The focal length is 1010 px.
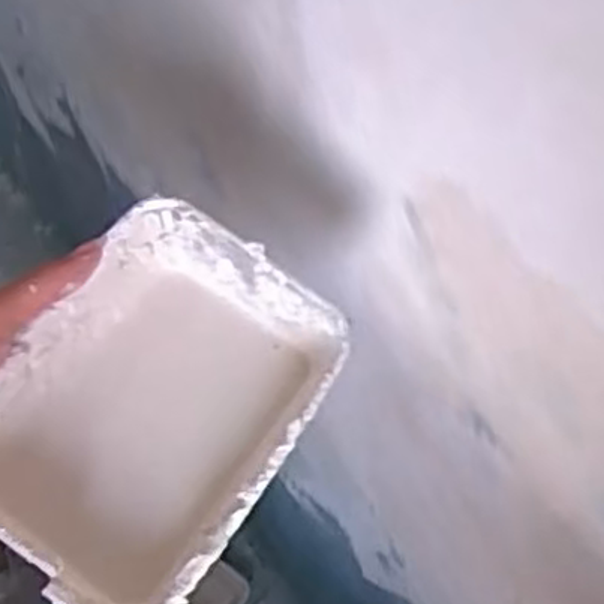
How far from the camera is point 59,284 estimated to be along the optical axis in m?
0.436

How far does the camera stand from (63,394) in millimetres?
470

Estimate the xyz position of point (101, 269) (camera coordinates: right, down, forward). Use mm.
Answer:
(-92, -15, 458)

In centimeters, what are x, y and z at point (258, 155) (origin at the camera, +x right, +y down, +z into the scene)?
(-2.8, -8.9, 63.8)

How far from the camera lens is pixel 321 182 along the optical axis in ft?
1.864

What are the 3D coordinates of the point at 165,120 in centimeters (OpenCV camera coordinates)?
(-9.8, -12.7, 73.1)

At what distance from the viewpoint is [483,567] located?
0.637 metres

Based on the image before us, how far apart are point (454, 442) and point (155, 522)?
18.5 cm

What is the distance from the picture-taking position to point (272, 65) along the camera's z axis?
0.542 metres

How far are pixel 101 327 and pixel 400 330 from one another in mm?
174

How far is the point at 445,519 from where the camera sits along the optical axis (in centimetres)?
65.8

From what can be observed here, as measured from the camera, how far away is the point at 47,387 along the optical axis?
0.464 meters

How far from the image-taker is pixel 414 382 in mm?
590

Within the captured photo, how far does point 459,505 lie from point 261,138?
25.4 cm

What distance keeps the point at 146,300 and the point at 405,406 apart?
0.198m

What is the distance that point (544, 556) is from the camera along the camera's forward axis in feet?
1.825

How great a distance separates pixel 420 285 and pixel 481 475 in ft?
0.402

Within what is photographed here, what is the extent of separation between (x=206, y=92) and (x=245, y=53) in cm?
9.3
